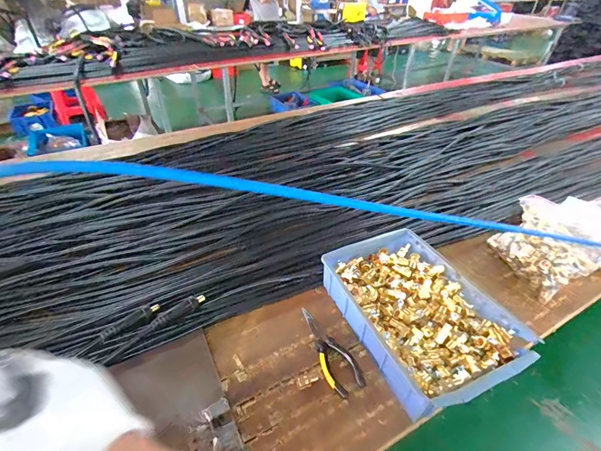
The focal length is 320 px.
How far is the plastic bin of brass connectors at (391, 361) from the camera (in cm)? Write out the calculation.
Edge pixels: (379, 235), (482, 394)
Physical size across the line of sight ≈ 32.3 cm
Size in the image = √((482 - 379)² + (394 - 235)²) = 189 px
Distance from the camera = focal length × physical size / size in the image = 320 × 32.3 / 189 = 54.7 cm
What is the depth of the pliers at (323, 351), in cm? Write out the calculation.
Edge pixels: (308, 312), (358, 386)
Physical size across the line of sight ≈ 14.6 cm
Size in the image = √((358 - 308)² + (386 - 312)²) = 89 px
Distance from the camera = focal length × physical size / size in the image = 320 × 14.6 / 89 = 52.5 cm
